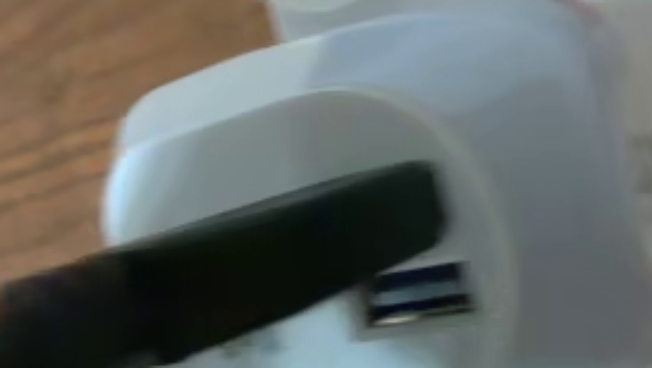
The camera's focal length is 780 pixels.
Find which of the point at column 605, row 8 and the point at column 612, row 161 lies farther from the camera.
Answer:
The point at column 605, row 8.
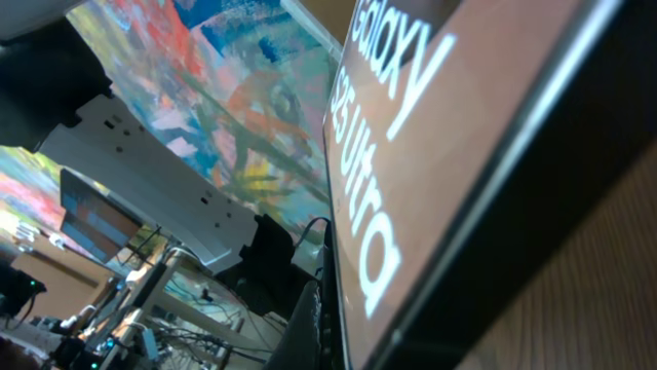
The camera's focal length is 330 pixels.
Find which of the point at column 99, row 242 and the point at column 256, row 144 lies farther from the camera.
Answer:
The point at column 99, row 242.
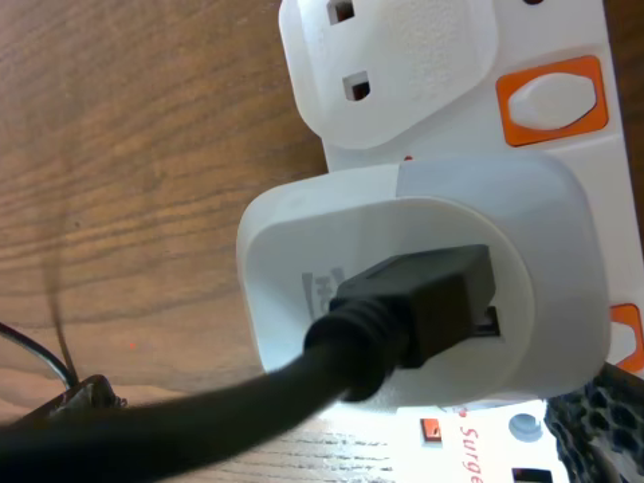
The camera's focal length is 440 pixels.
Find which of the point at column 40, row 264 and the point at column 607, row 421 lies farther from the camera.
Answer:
The point at column 40, row 264.
